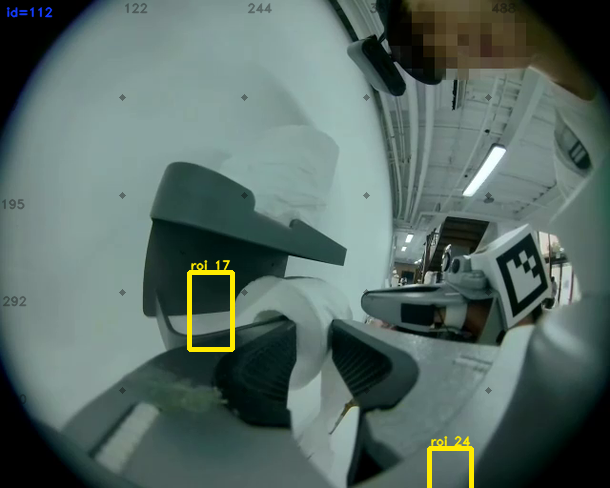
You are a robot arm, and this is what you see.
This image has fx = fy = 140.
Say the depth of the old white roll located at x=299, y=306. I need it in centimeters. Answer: 9.8 centimetres
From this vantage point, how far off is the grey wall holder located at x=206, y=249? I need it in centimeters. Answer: 11.9 centimetres
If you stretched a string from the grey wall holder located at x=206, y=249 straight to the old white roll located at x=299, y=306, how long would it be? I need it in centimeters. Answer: 10.0 centimetres
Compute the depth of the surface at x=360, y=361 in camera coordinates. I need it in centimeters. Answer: 6.2 centimetres
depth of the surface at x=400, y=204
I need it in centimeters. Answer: 248.4 centimetres
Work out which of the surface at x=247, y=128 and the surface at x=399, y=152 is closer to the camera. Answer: The surface at x=247, y=128
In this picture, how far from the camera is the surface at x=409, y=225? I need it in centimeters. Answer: 312.0 centimetres
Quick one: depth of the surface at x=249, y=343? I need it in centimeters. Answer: 5.6 centimetres
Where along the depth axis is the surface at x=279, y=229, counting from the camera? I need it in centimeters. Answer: 7.5 centimetres
